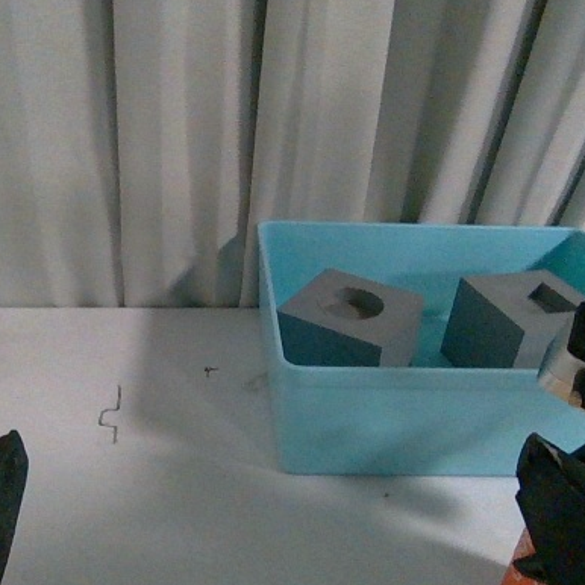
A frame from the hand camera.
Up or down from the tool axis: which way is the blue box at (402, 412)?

down

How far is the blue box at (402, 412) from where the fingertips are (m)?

0.324 m

